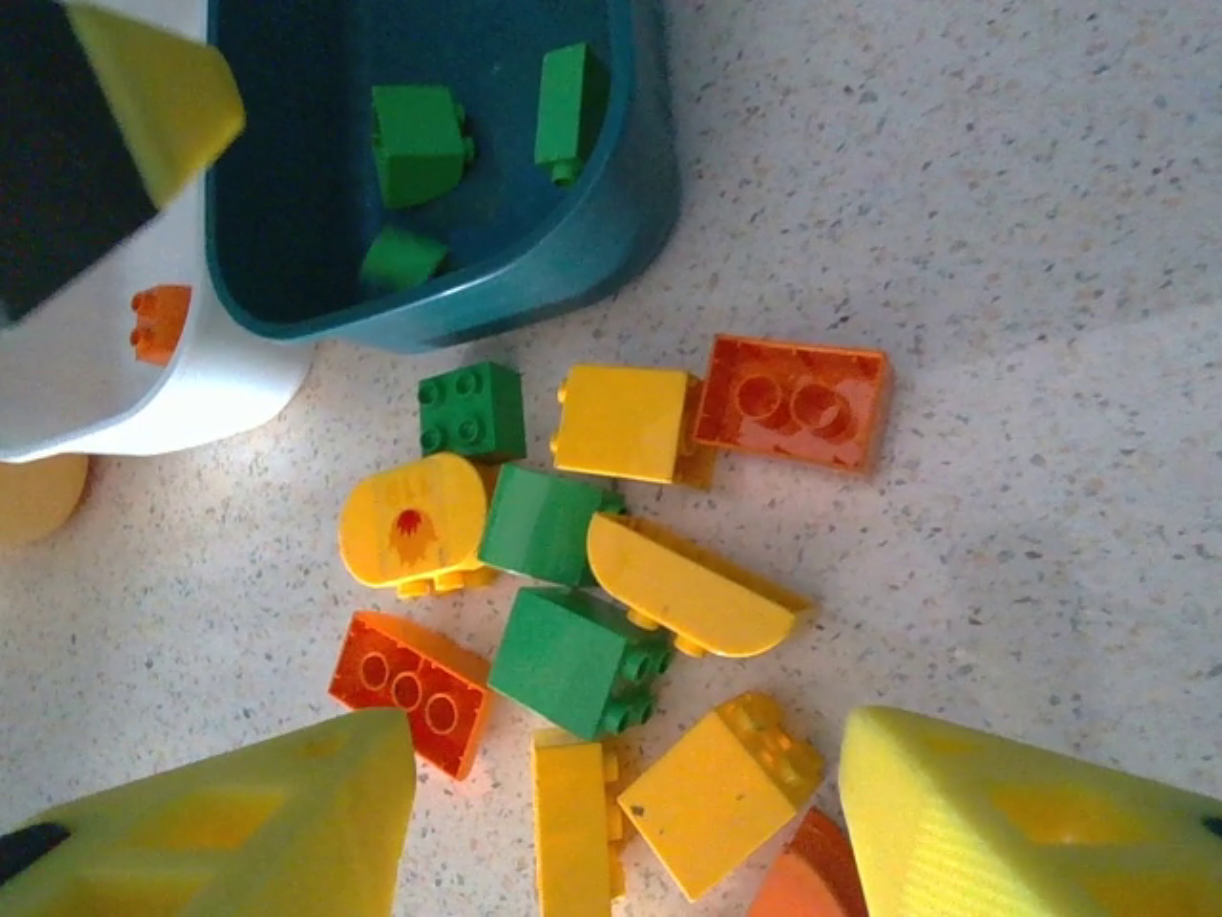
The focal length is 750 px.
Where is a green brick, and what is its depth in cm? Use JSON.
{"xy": [575, 663], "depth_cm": 21.1}
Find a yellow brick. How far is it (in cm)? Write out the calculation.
Location: (736, 778)
Edges: (654, 850), (786, 733)
Size in pixels = √((786 − 654)² + (850 − 733)²) = 176 px
Actual size ≈ 4.6 cm
Distance from the camera = focal length × actual size / size in pixels = 750 × 4.6 / 176 = 19.6 cm
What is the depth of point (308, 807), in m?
0.07
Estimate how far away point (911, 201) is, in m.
0.22
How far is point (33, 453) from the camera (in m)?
0.29
